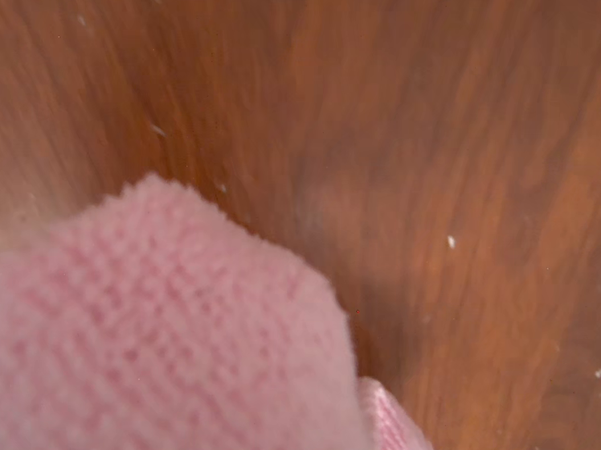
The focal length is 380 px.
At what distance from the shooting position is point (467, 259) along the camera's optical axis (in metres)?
0.124

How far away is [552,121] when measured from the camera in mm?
111

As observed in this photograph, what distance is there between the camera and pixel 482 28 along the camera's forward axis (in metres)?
0.096

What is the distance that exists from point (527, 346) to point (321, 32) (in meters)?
0.121

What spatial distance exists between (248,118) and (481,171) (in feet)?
0.204

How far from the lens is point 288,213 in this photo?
0.102m

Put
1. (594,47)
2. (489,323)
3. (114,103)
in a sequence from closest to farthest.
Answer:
(114,103)
(594,47)
(489,323)

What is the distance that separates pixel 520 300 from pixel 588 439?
0.308ft

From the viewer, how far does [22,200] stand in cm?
8.2

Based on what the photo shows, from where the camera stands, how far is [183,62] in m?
0.081

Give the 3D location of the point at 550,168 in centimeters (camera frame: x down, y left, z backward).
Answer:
(-1.3, -6.2, -11.7)

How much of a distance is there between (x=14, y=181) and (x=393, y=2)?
0.299 feet

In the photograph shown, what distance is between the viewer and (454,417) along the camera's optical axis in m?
0.158

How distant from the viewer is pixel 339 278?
11.5 centimetres

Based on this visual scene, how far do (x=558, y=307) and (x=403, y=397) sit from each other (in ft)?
0.182

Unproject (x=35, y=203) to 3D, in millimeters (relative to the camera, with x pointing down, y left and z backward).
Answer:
(-5, 64, -83)

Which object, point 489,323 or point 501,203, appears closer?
point 501,203

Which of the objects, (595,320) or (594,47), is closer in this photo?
(594,47)

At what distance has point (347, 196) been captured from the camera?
10.4cm

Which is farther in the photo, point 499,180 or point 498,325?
point 498,325

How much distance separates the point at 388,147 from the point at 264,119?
32 millimetres

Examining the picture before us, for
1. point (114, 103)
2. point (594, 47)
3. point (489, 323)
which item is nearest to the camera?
point (114, 103)

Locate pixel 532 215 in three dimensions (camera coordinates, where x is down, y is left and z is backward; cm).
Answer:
(-0.1, -6.1, -12.2)
